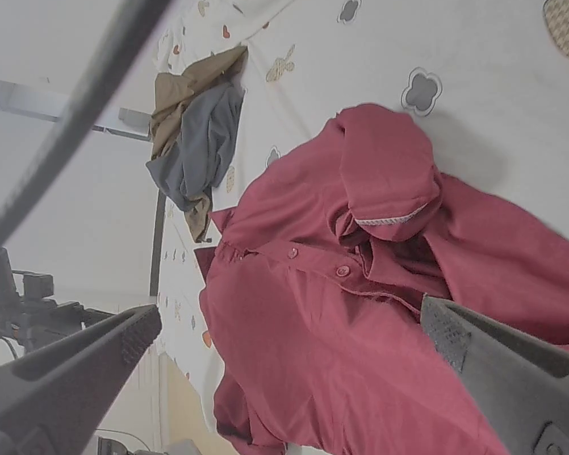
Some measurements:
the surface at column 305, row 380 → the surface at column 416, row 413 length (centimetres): 15.8
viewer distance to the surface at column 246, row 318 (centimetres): 42.6
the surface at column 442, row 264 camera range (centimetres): 19.5
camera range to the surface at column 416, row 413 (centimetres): 21.6
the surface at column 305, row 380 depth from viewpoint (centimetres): 34.9
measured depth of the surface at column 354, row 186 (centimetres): 19.7
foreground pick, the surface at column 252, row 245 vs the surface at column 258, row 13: surface at column 252, row 245
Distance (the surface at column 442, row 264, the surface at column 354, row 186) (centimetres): 8.4
